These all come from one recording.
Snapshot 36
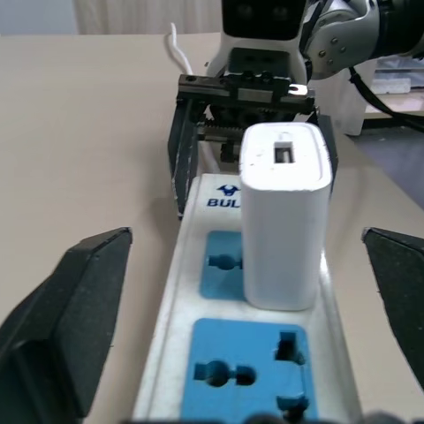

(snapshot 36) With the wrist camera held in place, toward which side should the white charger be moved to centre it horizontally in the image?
left
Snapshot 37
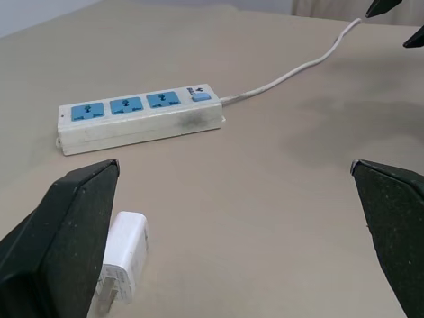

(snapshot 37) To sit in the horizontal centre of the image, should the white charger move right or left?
right
